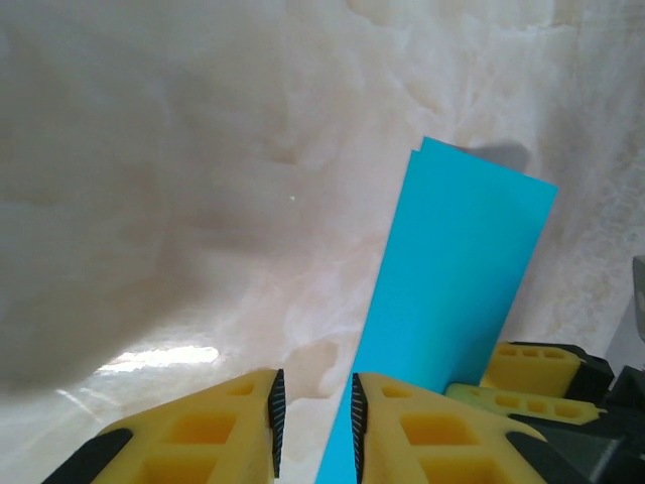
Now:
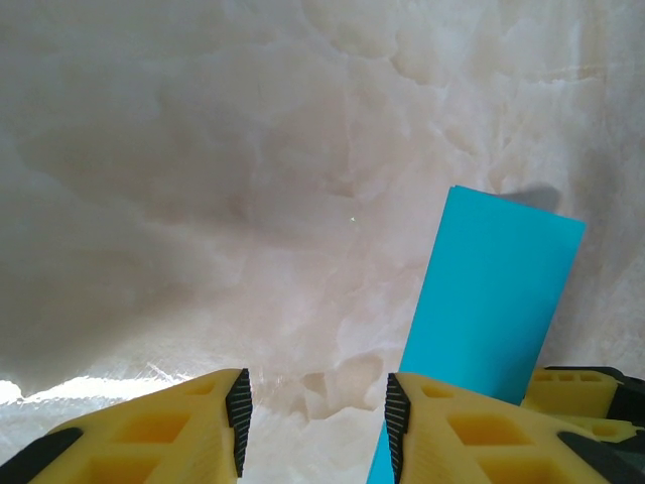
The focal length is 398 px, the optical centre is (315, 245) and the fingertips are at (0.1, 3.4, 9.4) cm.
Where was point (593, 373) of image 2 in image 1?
[557, 350]
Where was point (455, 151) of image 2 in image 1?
[417, 109]
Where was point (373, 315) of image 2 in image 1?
[325, 298]
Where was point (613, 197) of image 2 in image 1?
[579, 157]
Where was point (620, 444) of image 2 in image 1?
[582, 426]
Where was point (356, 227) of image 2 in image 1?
[300, 200]
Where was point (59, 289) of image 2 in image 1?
out of view
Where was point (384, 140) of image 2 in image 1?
[332, 94]
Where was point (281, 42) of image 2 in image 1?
out of view
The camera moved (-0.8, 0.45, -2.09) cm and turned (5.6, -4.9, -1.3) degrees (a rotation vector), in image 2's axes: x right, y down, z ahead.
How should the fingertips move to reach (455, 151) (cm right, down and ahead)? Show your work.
Match in image 1: (417, 109)
Lens distortion: small
Corrected for the turn = (417, 109) rotated by (-5.6, 4.9, 1.3) degrees = (453, 151)
Disparity in x = 453 − 455 = -2 px, too small to triangulate
Depth ≈ 15.5 cm
Right of the camera = (x − centre x) × depth ÷ focal length = (455 − 315) × 15.5 ÷ 398 = 5.5 cm
Down from the camera = (y − centre y) × depth ÷ focal length = (151 − 245) × 15.5 ÷ 398 = -3.7 cm
Offset = (right, down, depth) − fingertips = (5.5, -3.7, 15.5) − (0.1, 3.4, 9.4) = (5.4, -7.1, 6.1) cm
Between the fingers? no
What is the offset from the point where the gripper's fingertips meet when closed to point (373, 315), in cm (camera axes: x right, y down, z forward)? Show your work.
Match in image 1: (325, 298)
Lens distortion: small
Corrected for the turn = (325, 298) rotated by (-5.6, 4.9, 1.3) degrees = (358, 339)
Disparity in y = 339 − 315 = 24 px
Pixels from centre = 339 − 245 = 94 px
Depth = (focal length × move down − pixels from centre × move ahead) ÷ disparity = (398 × 0.45 − 94 × (-2.09)) ÷ 24 = (179.1 − (-196.46)) ÷ 24 = 375.56 ÷ 24 = 15.6 cm
Right of the camera = (x − centre x) × depth ÷ focal length = (373 − 315) × 15.6 ÷ 398 = 2.3 cm
Down from the camera = (y − centre y) × depth ÷ focal length = (315 − 245) × 15.6 ÷ 398 = 2.7 cm
Offset = (right, down, depth) − fingertips = (2.3, 2.7, 15.6) − (0.1, 3.4, 9.4) = (2.2, -0.7, 6.2) cm
Between the fingers? no
